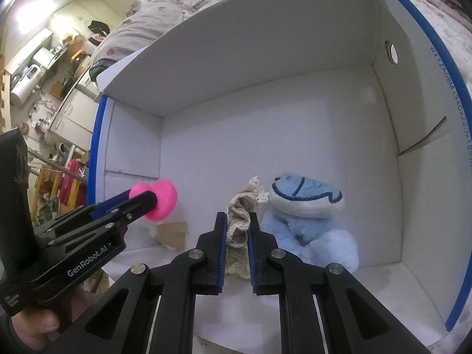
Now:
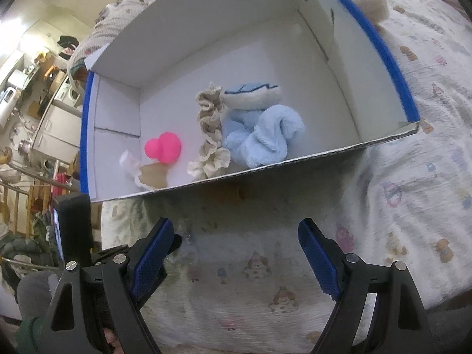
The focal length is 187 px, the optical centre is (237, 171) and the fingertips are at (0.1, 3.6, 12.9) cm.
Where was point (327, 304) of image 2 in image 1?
out of view
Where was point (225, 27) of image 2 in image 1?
[281, 69]
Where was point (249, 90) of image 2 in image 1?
[306, 197]
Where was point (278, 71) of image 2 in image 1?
[339, 153]
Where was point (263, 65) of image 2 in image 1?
[322, 137]
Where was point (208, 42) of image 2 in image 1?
[255, 83]
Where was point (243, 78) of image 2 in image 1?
[294, 149]
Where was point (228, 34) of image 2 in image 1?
[282, 78]
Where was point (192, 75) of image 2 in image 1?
[229, 125]
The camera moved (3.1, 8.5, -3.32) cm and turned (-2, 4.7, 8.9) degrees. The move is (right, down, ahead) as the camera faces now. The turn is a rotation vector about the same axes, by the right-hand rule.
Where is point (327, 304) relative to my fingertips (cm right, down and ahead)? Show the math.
Match in image 1: out of view, so can't triangulate
Estimated depth ≈ 12.7 cm
Right of the camera ≈ 8.5 cm
Down from the camera ≈ 12.6 cm
From the fingertips = (right, down, depth) - fingertips = (8.5, 12.6, 12.7) - (0.1, 3.6, 12.9) = (8.4, 9.0, -0.2) cm
Between the fingers? no
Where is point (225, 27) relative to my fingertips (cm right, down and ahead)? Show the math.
Match in image 1: (281, 69)
Lens distortion: too large to triangulate
Estimated depth ≈ 21.2 cm
Right of the camera ≈ -1.6 cm
Down from the camera ≈ -21.0 cm
From the fingertips = (right, down, depth) - fingertips = (-1.6, -21.0, 21.2) - (0.1, 3.6, 12.9) = (-1.7, -24.6, 8.3) cm
Between the fingers? no
